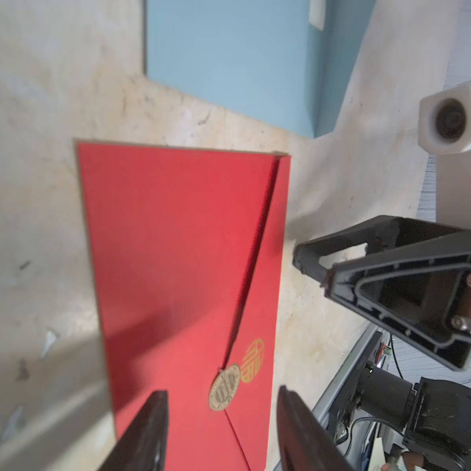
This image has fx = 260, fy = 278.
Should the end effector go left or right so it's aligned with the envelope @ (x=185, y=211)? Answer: left
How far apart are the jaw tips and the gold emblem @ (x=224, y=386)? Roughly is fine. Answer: 2 inches
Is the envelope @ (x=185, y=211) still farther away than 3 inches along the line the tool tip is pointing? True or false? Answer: false
